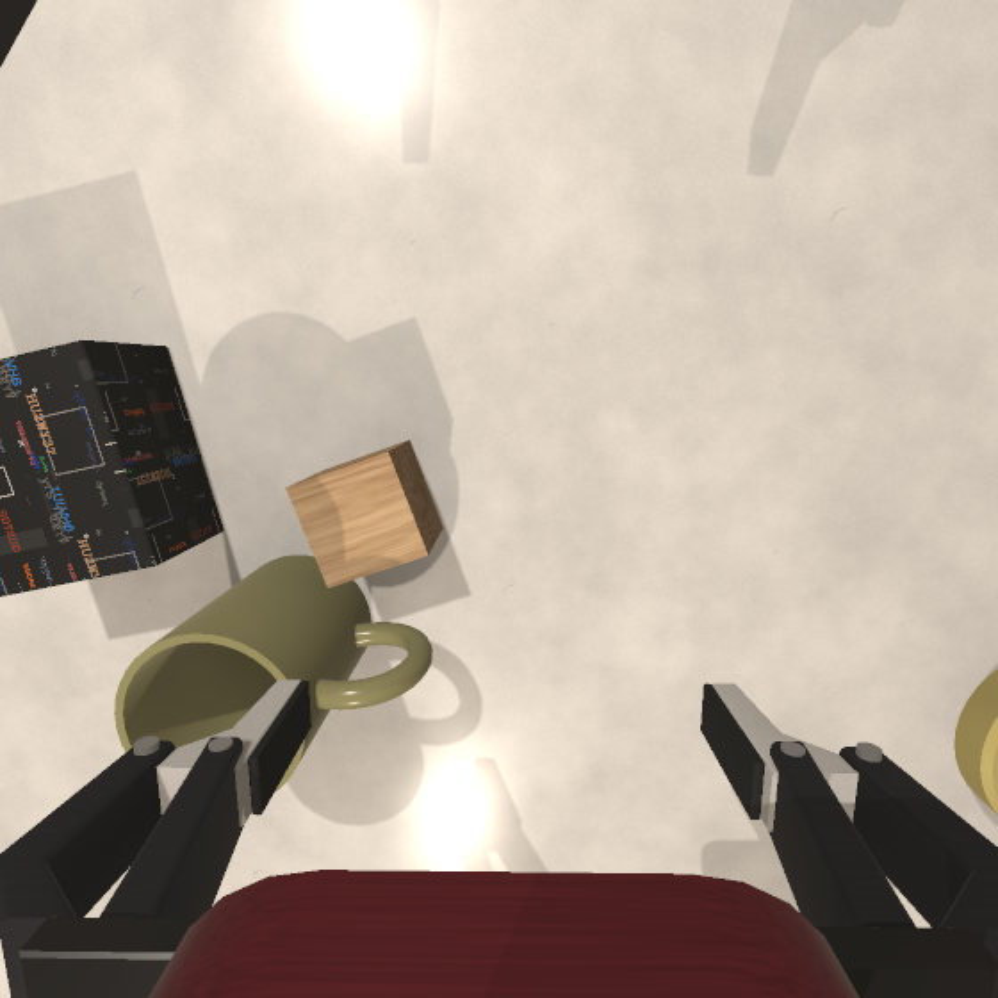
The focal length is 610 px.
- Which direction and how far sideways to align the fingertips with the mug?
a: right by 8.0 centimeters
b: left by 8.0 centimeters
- b
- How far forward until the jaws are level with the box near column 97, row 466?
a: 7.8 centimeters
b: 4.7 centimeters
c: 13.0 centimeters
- a
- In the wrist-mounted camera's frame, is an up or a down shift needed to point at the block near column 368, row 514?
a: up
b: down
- a
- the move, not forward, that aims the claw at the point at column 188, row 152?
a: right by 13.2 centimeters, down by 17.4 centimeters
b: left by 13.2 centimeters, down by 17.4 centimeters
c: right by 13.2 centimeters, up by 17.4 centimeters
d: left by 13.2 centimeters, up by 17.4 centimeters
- d
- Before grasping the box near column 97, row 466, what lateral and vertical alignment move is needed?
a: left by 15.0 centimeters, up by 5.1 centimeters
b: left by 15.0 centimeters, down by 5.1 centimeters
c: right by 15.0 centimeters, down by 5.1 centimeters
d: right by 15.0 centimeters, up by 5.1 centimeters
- a
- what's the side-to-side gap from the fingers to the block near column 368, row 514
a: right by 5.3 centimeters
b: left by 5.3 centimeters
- b
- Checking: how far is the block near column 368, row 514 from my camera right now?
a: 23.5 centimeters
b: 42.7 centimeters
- a
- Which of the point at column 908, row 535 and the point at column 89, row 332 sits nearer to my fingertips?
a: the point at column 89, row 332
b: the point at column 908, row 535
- b
